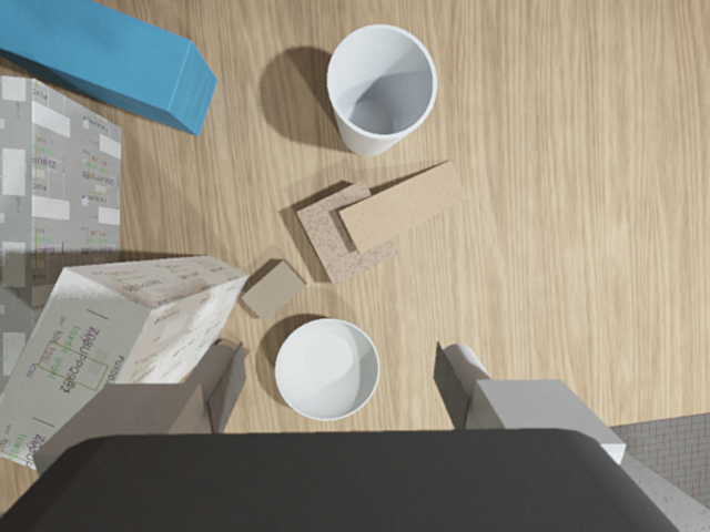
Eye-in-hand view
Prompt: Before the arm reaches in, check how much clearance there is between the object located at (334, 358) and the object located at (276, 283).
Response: about 3 centimeters

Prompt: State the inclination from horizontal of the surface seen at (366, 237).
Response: about 18 deg

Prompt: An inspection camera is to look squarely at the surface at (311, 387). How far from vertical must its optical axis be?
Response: about 40 deg

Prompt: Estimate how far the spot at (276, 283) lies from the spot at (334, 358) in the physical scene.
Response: about 11 centimeters

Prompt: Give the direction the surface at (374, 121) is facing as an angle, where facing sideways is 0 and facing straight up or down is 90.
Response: about 90 deg

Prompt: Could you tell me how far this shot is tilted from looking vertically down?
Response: about 6 deg

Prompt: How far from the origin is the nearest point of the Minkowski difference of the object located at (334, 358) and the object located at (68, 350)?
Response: about 7 centimeters

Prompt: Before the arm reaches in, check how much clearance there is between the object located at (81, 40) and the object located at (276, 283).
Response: about 16 centimeters

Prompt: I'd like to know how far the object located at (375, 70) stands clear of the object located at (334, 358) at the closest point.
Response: about 18 centimeters

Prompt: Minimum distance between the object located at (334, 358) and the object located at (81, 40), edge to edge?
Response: about 23 centimeters

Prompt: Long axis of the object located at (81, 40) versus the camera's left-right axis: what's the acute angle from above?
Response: about 20 deg

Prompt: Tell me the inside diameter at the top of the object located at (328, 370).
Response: about 11 centimeters

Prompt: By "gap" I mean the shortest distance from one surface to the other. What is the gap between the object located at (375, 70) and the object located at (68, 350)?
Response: about 17 centimeters

